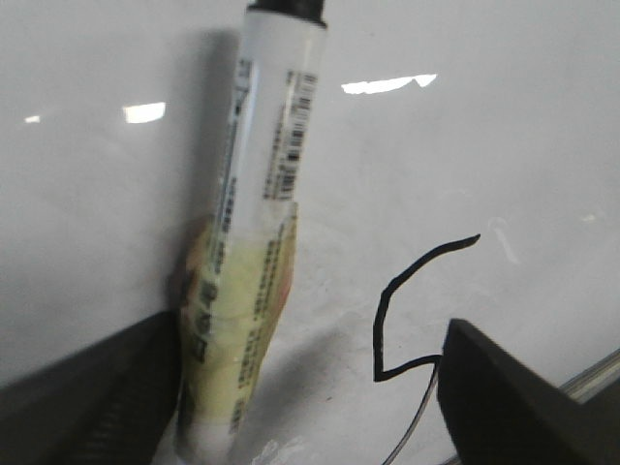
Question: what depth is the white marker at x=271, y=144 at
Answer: 8.1cm or so.

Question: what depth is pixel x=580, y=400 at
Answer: 27.8cm or so.

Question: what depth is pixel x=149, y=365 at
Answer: 9.5cm or so.

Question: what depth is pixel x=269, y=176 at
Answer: 8.3cm or so.

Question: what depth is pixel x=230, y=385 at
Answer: 9.4cm or so.

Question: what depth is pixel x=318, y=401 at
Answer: 14.8cm or so.

